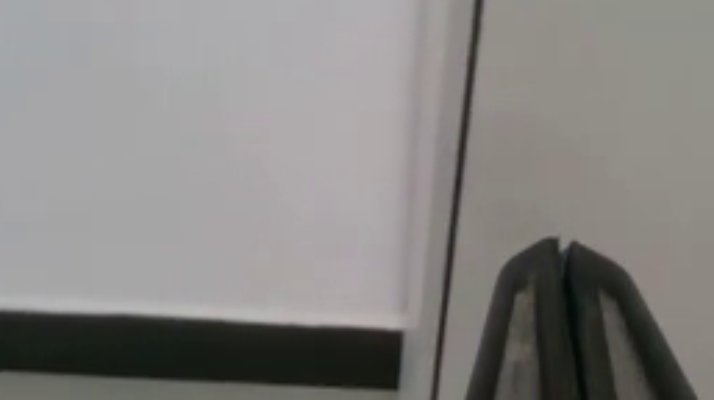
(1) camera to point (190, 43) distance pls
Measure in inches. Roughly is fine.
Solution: 25 inches
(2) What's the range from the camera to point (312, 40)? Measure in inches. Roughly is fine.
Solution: 25 inches
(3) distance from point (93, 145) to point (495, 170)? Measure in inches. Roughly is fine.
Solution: 17 inches
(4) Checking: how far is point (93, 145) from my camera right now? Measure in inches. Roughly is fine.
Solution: 27 inches
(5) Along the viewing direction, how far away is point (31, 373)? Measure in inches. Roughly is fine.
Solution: 32 inches
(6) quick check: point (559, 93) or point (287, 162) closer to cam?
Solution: Point (559, 93)
